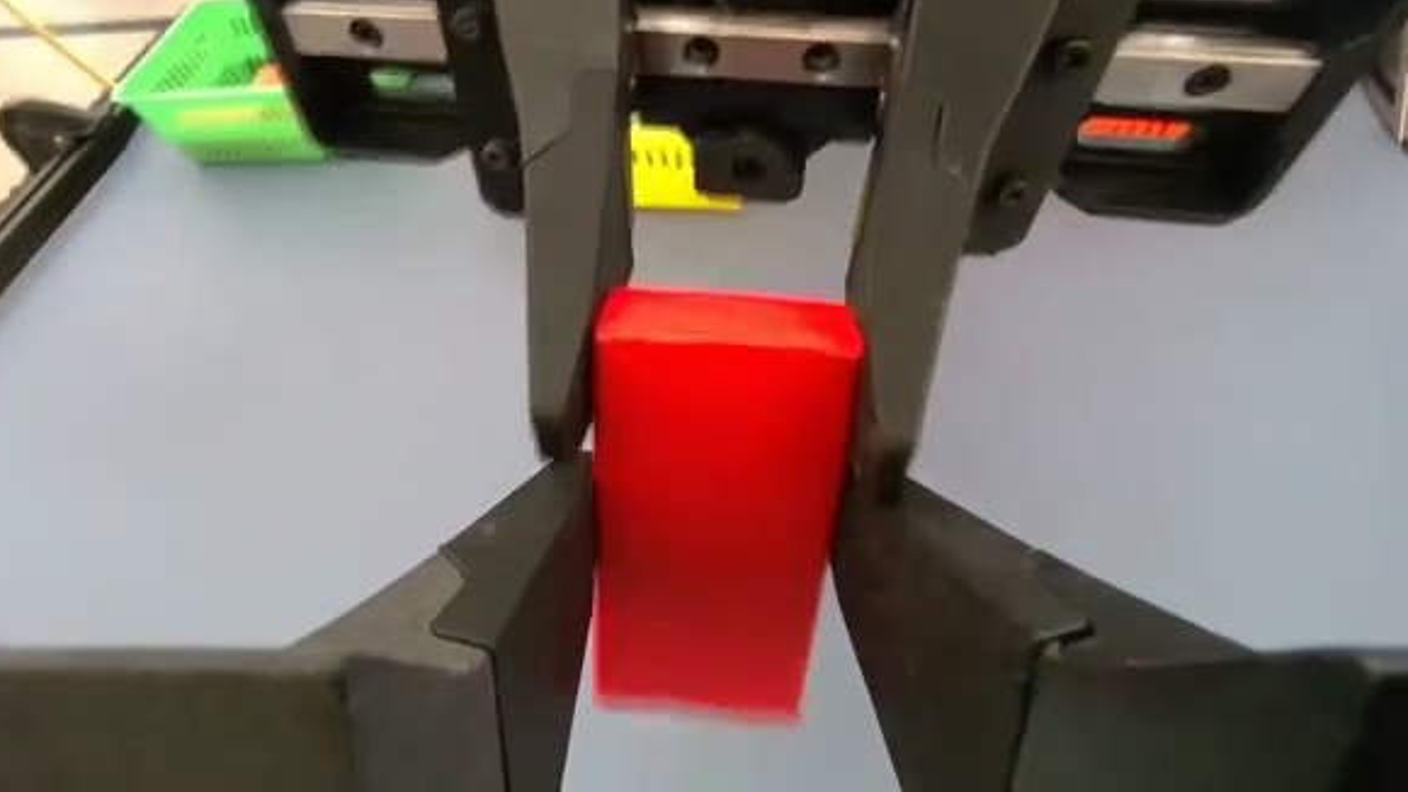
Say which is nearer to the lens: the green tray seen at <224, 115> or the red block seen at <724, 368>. The red block is closer to the camera.
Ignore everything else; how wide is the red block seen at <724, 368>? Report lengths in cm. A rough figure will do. Around 3 centimetres, I'd say.
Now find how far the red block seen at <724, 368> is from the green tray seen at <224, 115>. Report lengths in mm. Around 461 millimetres.
